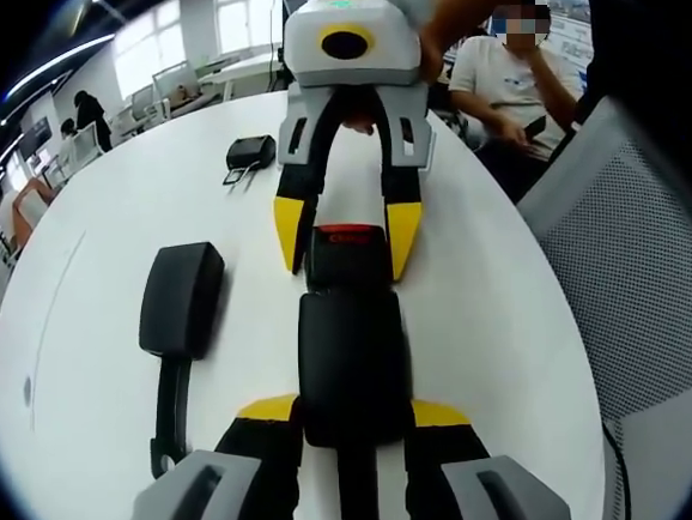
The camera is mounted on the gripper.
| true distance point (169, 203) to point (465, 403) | 32.1cm |
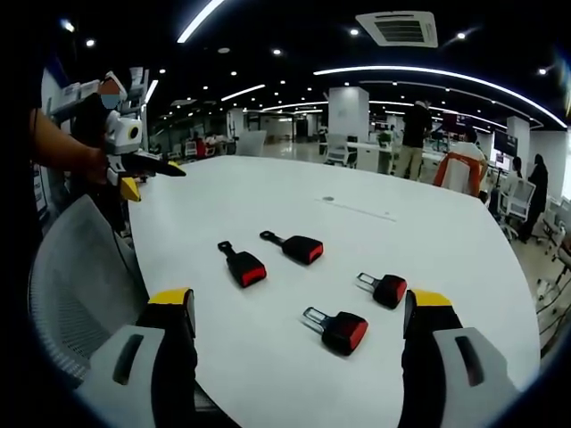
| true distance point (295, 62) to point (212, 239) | 469.6cm |
